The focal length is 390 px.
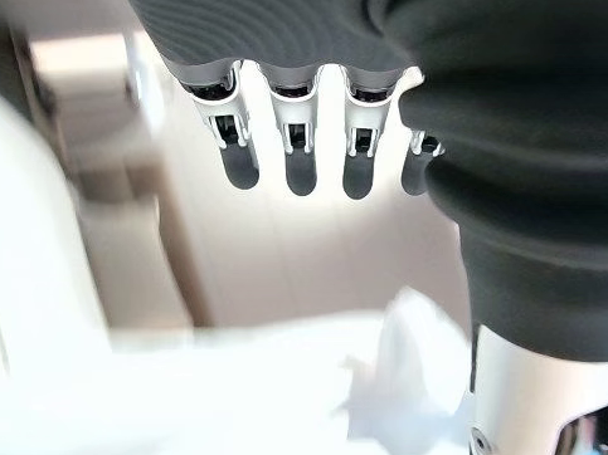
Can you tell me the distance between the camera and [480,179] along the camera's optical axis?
7.3 cm

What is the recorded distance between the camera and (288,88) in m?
0.154

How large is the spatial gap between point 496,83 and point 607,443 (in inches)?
3.57

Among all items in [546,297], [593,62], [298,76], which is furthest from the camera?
[298,76]

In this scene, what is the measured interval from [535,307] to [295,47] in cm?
7.5

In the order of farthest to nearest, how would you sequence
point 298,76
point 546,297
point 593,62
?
point 298,76 > point 546,297 > point 593,62

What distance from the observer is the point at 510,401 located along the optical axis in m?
0.092

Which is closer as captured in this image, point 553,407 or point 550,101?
point 550,101

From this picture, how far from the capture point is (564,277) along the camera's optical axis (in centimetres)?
7.1

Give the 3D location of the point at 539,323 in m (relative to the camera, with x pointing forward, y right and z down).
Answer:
(0.079, 0.049, 0.020)

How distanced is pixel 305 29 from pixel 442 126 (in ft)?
0.117

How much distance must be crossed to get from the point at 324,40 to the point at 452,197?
1.64 inches

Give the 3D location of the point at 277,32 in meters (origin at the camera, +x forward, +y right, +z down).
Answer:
(0.086, -0.005, -0.040)

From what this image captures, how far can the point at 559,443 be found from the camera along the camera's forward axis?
0.294 feet

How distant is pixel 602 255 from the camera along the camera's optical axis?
2.41 inches

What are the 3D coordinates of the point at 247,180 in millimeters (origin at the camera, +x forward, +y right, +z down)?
(192, -27, -22)

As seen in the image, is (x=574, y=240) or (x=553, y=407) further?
(x=553, y=407)

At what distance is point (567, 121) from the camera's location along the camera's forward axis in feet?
0.176

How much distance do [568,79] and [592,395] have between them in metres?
0.070

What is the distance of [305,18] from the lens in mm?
81

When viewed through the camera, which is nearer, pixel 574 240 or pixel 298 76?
pixel 574 240

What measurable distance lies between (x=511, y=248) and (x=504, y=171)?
1.5 centimetres

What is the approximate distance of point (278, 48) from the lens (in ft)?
0.302
